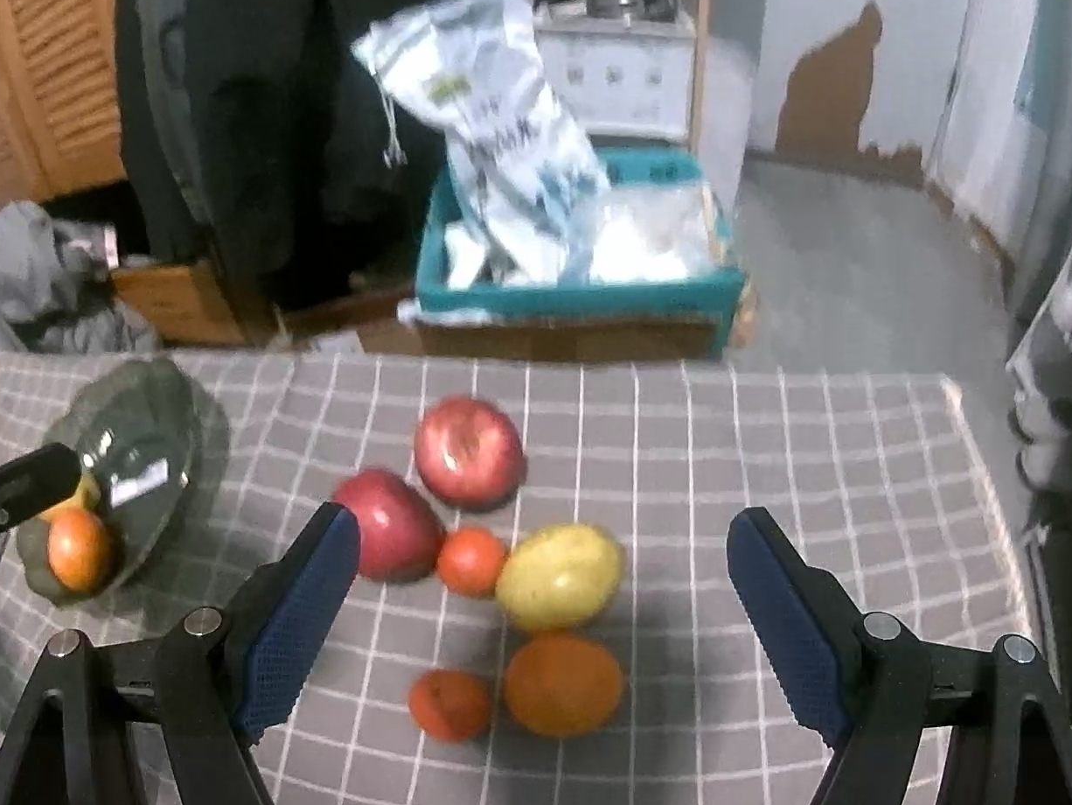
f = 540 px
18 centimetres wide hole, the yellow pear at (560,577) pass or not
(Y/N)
Y.
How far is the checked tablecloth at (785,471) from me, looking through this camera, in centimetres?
Approximately 37.0 centimetres.
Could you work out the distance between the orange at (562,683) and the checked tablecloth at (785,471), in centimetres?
They're about 23.0 centimetres apart.
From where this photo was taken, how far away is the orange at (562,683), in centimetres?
Close to 24.0 centimetres.
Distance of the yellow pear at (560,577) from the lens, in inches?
About 10.9 inches from the camera.
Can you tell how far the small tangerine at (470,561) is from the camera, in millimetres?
302 millimetres from the camera.
